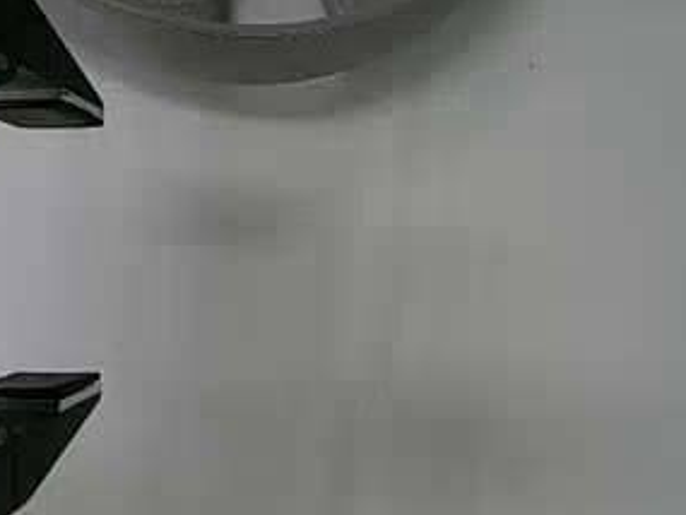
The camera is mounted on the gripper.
**Which one is closer up, pixel 395,145 or pixel 234,83?**
Pixel 234,83

**Distance of pixel 619,133 from the lens? In m, please.**
0.270 m

**Is pixel 78,362 less than 0.3 m from the camera? Answer yes or no.**
Yes

**Under 0.5 m from the camera, the point at 273,54? Answer yes or no.**
Yes

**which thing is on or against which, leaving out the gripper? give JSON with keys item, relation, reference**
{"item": "round grey rimmed object", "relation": "on or against", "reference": "pale surface"}

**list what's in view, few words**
two black gripper fingers, part of a round grey rimmed object, pale surface

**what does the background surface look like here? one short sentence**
It's a plain, pale grey-white surface with some soft shadows.

